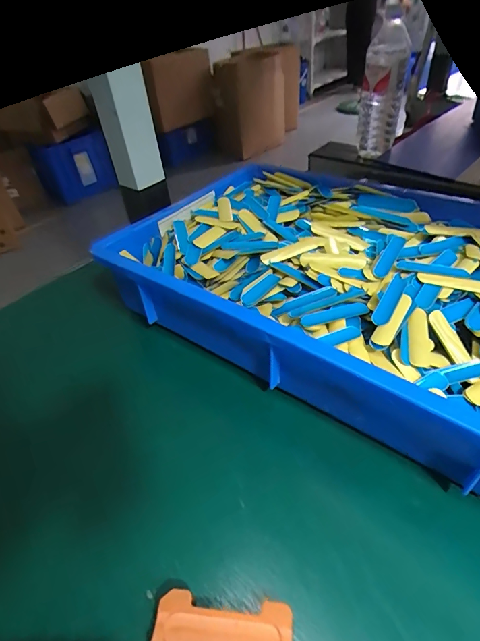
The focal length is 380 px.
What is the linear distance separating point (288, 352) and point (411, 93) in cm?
103.5

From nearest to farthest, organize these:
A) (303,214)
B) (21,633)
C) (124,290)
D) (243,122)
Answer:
(21,633) < (124,290) < (303,214) < (243,122)

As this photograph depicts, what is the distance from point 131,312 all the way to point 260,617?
29.8 centimetres

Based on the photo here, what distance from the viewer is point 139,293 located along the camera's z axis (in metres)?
0.364

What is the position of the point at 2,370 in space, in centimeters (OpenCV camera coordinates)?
(-29.0, 6.1, 45.9)

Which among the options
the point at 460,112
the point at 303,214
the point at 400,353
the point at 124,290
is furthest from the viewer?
the point at 460,112

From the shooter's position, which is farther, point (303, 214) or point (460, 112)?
point (460, 112)

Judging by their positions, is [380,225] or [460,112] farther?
[460,112]

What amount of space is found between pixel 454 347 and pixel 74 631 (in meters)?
0.328

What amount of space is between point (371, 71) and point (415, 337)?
1.739 feet

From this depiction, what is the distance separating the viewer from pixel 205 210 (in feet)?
1.524

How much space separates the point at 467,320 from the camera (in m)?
0.321

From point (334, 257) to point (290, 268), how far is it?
0.044 metres

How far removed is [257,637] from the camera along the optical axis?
0.203 meters

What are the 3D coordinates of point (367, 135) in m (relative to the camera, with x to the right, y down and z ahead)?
(0.230, -0.334, 0.680)

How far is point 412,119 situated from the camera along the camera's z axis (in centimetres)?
103.3

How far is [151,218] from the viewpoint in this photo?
0.420 meters

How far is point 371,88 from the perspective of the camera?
2.077 feet

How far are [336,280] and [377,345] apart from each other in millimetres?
85

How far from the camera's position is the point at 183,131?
2.437 meters

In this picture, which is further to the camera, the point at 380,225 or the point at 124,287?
the point at 380,225

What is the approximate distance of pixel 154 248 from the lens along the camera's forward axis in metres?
0.383

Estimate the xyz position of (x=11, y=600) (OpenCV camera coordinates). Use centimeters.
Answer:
(-14.7, 18.0, 24.2)
